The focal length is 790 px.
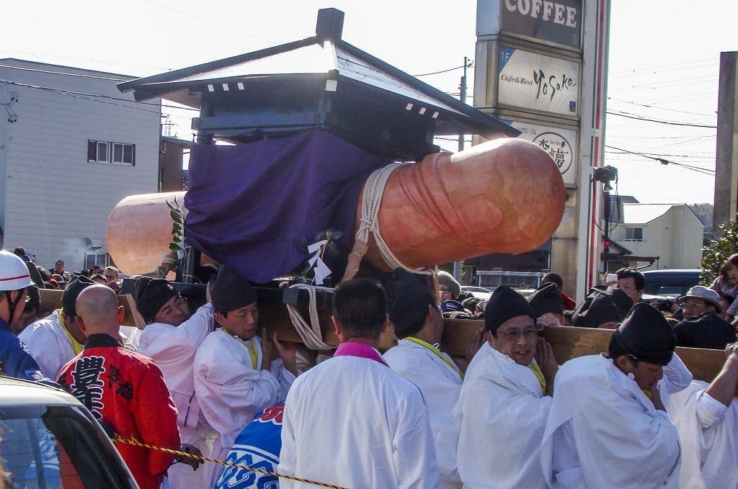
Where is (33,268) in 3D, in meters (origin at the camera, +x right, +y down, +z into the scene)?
(-3.16, 0.22, 7.44)

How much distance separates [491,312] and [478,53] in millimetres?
8349

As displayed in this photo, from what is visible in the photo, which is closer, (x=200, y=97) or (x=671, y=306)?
(x=200, y=97)

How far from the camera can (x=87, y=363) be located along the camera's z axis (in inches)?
140

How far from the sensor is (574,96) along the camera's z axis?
38.6 feet

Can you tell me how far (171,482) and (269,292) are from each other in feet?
4.18

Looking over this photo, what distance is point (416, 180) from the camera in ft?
13.4

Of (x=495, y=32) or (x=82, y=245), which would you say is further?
(x=82, y=245)

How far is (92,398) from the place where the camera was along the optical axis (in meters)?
3.48

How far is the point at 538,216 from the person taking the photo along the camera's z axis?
12.5 ft

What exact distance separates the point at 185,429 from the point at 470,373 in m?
1.93

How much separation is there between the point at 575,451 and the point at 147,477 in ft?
6.30

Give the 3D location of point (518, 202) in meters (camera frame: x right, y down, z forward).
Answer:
(0.71, -0.20, 3.78)

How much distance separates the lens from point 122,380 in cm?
350

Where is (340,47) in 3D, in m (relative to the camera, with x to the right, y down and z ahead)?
(-0.17, -1.19, 4.75)

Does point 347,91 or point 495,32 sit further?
point 495,32

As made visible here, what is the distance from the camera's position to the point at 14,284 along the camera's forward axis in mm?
4066

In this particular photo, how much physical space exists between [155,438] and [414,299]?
1334 millimetres

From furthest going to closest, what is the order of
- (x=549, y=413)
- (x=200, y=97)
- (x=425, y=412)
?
1. (x=200, y=97)
2. (x=549, y=413)
3. (x=425, y=412)

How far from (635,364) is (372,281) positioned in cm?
112

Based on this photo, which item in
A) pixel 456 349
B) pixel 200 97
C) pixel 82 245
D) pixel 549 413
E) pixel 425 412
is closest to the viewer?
pixel 425 412

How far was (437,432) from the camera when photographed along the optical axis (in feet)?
12.3

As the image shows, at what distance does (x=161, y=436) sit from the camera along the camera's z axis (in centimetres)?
350
